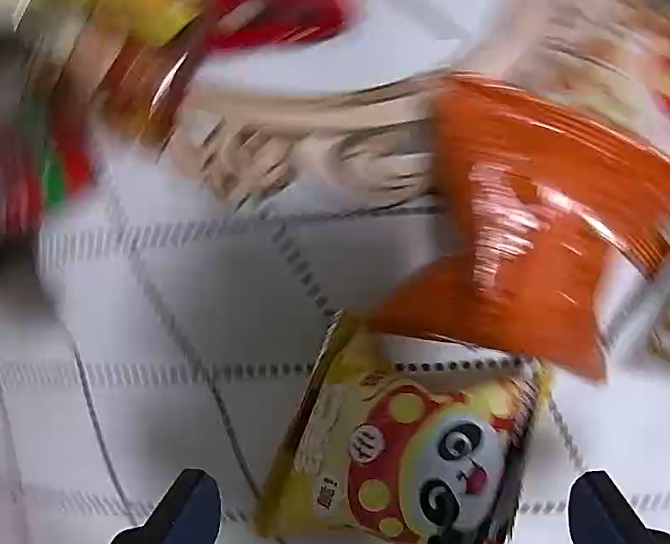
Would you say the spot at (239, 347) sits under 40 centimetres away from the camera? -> yes
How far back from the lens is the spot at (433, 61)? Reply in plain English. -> The range from the camera to the spot at (433, 61) is 16.7 centimetres.
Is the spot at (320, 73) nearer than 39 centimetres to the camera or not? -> yes
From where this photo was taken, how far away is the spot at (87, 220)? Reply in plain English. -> Measured from the camera, the spot at (87, 220) is 19.1 centimetres away.
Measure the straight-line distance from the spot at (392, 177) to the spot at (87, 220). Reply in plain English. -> Taking depth into account, the spot at (392, 177) and the spot at (87, 220) are 11.7 centimetres apart.
